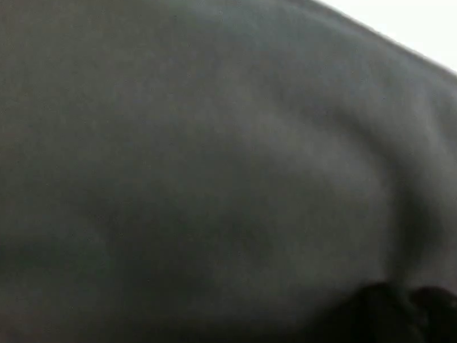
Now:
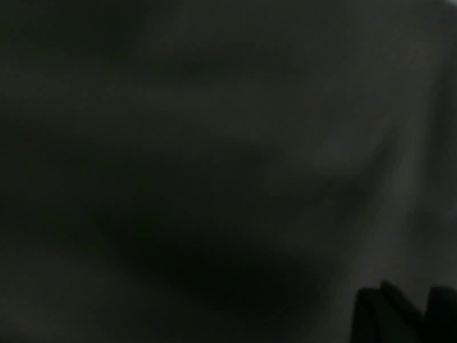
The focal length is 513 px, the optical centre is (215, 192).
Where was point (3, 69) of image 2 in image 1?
out of view
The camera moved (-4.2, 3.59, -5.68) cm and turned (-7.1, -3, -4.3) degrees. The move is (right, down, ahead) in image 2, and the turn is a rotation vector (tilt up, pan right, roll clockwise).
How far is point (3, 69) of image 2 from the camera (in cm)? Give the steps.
In image 1: out of view, so can't triangulate
Depth ~ 19.1 cm
